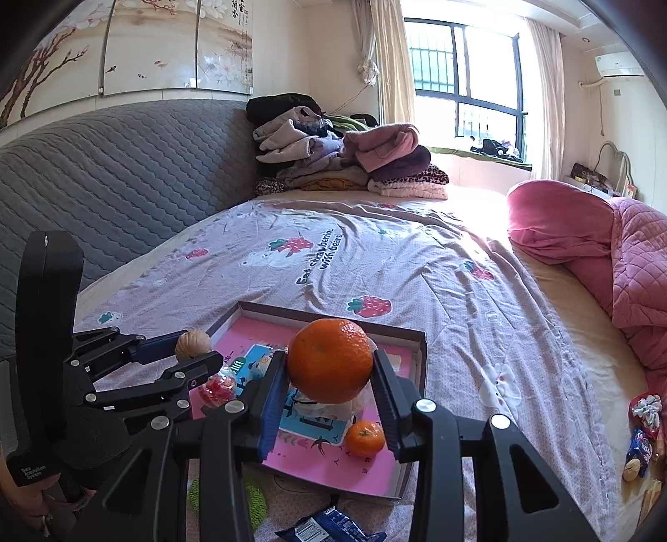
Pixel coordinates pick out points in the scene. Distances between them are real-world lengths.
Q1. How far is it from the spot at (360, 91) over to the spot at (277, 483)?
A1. 286.9 cm

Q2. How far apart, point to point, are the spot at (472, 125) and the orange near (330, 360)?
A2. 353.6 cm

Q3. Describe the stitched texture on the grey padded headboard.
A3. It is quilted with rows of wavy stitched lines.

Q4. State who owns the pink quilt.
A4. Can't tell from the photo.

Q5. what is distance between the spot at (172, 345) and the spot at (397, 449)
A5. 18.1 cm

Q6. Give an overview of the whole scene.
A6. A black gripper holds a round orange fruit above a shallow, dark-rimmed tray on a bed with a patterned sheet. Folded clothes or bedding are piled at the far end, and a pink quilt lies on the right. Behind the bed are a bright window with pale curtains and a wall-mounted air conditioner.

